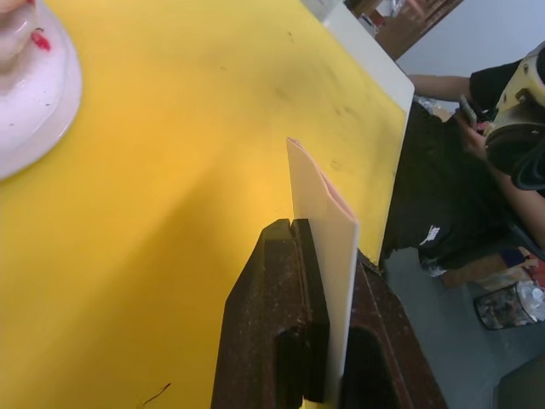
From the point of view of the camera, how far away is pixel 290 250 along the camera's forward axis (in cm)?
7.3

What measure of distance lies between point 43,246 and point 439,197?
903mm

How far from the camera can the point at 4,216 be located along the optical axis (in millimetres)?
92

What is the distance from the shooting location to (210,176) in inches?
5.75

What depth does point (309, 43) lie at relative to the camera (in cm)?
29.3

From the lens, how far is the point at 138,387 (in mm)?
92

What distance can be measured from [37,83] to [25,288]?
65mm

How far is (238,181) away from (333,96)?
15.3 centimetres

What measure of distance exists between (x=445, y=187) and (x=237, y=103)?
0.82 meters

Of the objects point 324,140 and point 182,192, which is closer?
point 182,192

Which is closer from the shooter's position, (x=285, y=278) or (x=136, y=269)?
(x=285, y=278)

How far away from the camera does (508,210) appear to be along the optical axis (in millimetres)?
838

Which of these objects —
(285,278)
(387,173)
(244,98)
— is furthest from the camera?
(387,173)

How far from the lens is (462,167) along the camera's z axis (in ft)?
2.95

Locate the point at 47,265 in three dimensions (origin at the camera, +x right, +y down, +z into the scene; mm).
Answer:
(-63, 16, 92)

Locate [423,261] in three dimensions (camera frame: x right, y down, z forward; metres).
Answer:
(0.449, 0.165, 1.002)

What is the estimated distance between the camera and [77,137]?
11.7 centimetres

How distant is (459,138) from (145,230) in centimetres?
101.1

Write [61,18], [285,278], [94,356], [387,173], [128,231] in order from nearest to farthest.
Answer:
[285,278], [94,356], [128,231], [61,18], [387,173]

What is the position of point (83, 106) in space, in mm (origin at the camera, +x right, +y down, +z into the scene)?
(-72, -38, 125)

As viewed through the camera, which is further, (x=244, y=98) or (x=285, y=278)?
(x=244, y=98)

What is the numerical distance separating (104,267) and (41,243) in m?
0.02

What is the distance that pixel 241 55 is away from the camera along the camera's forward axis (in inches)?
8.27
